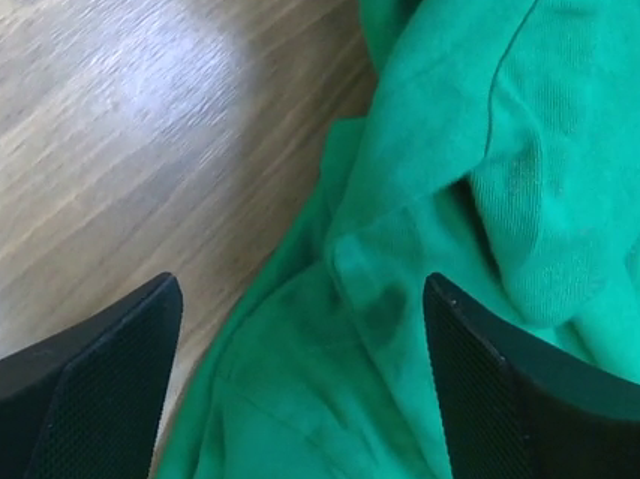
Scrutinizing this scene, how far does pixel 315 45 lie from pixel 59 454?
0.512 feet

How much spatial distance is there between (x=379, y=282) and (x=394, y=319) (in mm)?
12

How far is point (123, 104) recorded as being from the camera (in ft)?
0.57

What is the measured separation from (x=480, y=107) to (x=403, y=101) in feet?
0.06

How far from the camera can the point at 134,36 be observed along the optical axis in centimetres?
17.5

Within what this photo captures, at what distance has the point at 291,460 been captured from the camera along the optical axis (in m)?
0.19

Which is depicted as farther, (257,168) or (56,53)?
(257,168)

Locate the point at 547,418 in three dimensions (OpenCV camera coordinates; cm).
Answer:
(2.6, 2.1, 6.8)

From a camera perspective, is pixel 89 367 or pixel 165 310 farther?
pixel 165 310

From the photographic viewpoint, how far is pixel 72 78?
16.9cm

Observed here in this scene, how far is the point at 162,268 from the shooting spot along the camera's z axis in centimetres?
18.4

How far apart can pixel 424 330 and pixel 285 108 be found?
0.09 metres

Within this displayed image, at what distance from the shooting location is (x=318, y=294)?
18.6 cm

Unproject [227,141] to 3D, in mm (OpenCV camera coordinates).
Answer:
(-30, -32, 189)

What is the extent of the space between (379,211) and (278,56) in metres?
0.08

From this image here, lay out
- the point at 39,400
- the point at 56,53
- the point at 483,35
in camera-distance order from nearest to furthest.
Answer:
the point at 39,400, the point at 483,35, the point at 56,53

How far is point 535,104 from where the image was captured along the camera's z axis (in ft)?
0.46

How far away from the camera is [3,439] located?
7.0 centimetres

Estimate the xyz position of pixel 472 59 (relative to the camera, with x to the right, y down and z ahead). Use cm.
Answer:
(3.4, -4.0, 12.8)

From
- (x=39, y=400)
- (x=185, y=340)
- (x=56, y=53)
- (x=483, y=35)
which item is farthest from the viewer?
(x=185, y=340)

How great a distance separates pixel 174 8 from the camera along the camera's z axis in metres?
0.18

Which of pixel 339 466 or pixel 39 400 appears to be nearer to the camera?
pixel 39 400

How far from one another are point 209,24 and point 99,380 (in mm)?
126
